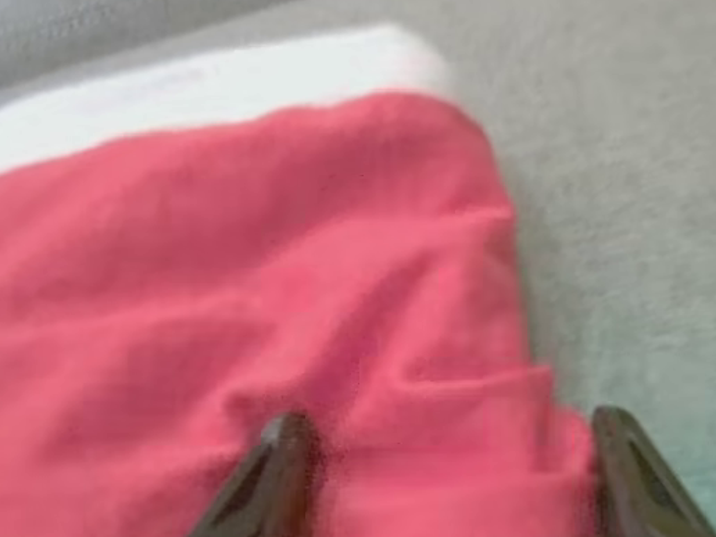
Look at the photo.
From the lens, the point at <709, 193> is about 5.2 inches away.
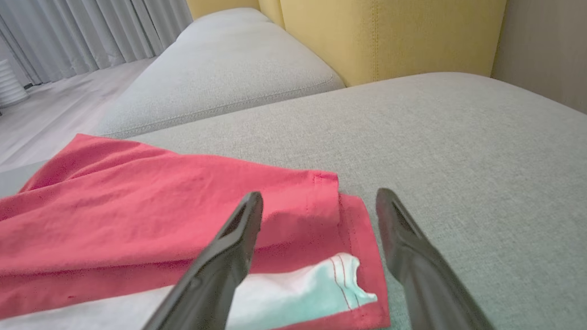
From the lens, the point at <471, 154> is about 9.2 inches away.
